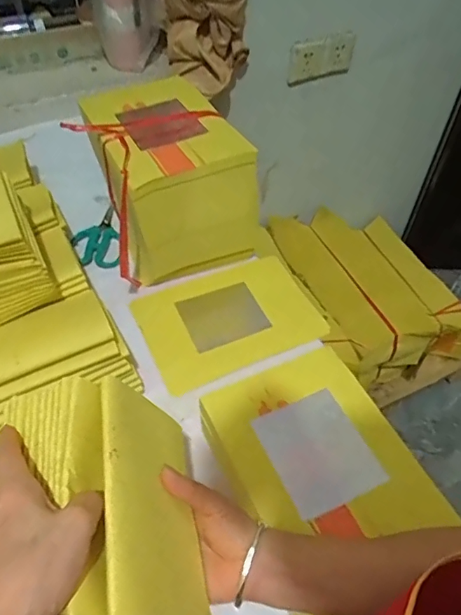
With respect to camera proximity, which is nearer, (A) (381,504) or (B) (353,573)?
(B) (353,573)

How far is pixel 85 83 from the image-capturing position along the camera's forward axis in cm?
102.0

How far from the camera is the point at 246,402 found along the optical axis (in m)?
0.497

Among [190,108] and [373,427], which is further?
[190,108]

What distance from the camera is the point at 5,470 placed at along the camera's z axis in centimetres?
30.8

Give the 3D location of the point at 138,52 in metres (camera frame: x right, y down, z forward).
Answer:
(-0.184, -0.509, 0.977)

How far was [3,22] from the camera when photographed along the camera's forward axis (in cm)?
101.4

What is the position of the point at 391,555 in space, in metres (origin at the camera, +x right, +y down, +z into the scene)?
(0.114, 0.174, 0.345)

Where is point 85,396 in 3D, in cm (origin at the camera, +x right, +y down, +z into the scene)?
(-10.4, 6.4, 35.2)

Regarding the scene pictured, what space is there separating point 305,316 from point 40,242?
37.2 centimetres

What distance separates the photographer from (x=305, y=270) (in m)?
1.336

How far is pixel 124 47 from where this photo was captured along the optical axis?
962 mm

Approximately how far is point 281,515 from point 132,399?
175 millimetres

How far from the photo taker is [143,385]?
0.587 meters

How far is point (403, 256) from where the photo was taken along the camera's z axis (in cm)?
159.9

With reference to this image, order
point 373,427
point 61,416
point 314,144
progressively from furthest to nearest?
point 314,144 > point 373,427 > point 61,416

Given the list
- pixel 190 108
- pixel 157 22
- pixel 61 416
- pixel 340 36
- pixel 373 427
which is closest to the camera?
pixel 61 416

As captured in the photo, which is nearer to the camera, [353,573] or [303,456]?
[353,573]

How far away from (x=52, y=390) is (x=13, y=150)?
52.8 centimetres

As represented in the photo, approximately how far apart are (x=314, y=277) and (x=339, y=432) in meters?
0.887

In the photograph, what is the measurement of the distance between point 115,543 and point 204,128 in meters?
0.495

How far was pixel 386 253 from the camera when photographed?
159.0 centimetres

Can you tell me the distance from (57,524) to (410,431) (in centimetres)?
144.2
